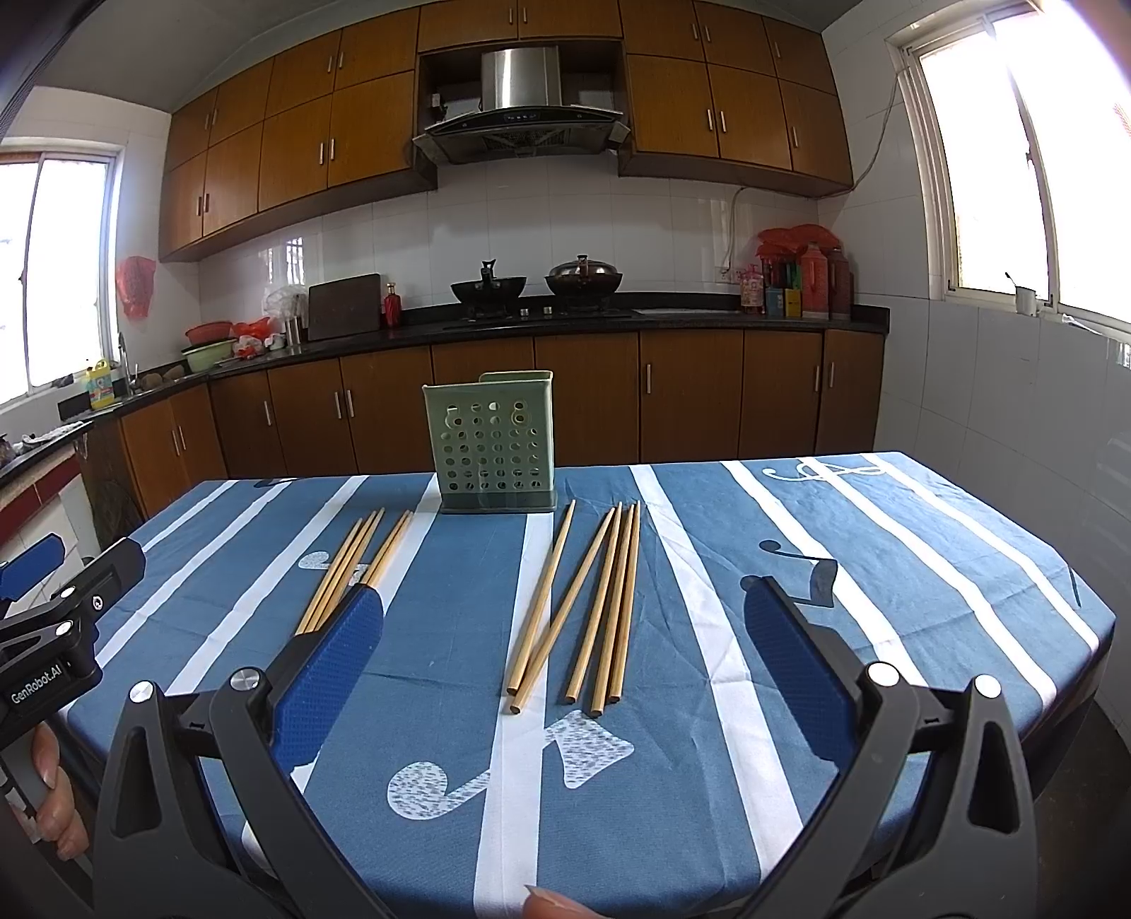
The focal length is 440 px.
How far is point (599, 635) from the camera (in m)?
0.287
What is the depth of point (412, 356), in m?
1.484
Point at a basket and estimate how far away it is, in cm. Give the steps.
Pixel: (493, 429)
Endpoints: (431, 444), (553, 440)
Size in the image = √((553 - 431)² + (444 - 440)²) = 122 px
Physical size ≈ 12.7 cm
Distance = focal length · physical size / size in the image = 440 · 12.7 / 122 = 45.8 cm
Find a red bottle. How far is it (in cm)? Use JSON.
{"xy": [390, 305], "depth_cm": 185.9}
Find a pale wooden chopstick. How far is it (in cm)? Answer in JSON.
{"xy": [539, 659], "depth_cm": 26.3}
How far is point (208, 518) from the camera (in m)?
0.450
